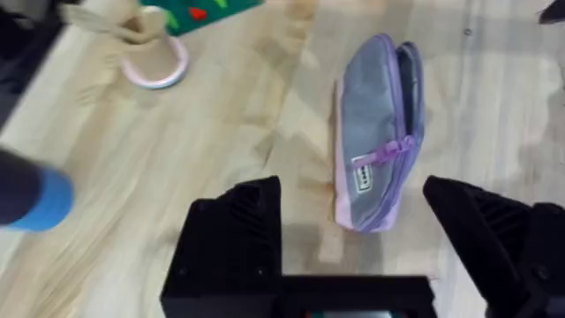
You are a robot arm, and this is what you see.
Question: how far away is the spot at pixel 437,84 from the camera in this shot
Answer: The depth is 44.9 centimetres.

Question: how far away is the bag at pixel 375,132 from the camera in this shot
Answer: The depth is 33.5 centimetres.

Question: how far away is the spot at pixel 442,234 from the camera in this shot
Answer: The depth is 38.7 centimetres.

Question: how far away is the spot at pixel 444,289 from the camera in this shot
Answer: The depth is 36.8 centimetres.

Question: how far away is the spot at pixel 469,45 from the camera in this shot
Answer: The depth is 47.2 centimetres.

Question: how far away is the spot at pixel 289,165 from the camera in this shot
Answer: The depth is 40.1 centimetres.

